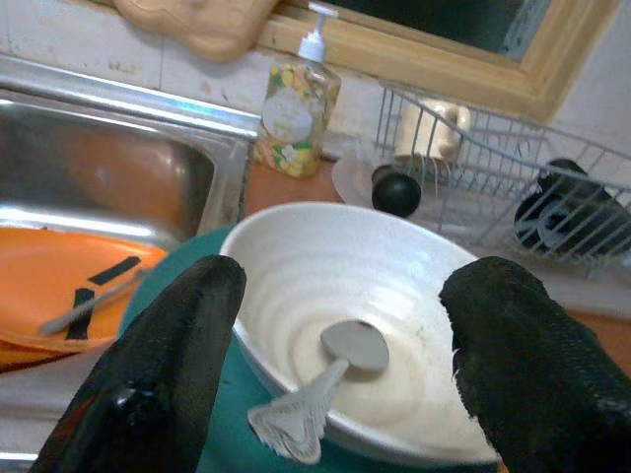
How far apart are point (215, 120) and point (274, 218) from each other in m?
0.365

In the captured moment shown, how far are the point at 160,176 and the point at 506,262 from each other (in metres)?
0.474

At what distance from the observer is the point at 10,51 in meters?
0.521

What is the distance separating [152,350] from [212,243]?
198 millimetres

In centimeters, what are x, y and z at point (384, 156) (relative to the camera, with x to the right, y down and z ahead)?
(9.5, -10.5, 54.8)

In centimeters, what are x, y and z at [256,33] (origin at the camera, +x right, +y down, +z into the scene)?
(-7.8, -26.4, 52.6)

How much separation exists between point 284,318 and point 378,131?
42.3 centimetres

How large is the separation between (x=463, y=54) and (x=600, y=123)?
0.803ft

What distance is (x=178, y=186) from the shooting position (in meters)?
0.484

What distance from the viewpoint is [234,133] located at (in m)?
0.546

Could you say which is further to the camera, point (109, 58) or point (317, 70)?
point (109, 58)

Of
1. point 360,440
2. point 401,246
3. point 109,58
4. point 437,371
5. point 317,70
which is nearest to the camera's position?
point 360,440

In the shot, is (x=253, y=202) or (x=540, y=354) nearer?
(x=540, y=354)

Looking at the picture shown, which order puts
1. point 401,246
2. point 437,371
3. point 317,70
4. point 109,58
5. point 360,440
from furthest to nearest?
point 109,58 → point 317,70 → point 401,246 → point 437,371 → point 360,440

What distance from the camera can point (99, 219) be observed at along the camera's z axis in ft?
1.690

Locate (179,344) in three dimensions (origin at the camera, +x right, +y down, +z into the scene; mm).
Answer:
(-22, 19, 65)

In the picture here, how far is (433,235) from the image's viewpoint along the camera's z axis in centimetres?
25.5

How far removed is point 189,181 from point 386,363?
34.0cm

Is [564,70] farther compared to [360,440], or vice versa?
[564,70]

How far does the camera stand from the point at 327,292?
0.831 ft

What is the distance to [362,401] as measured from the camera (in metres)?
0.208

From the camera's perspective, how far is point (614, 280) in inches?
17.03

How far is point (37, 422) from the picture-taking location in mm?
165
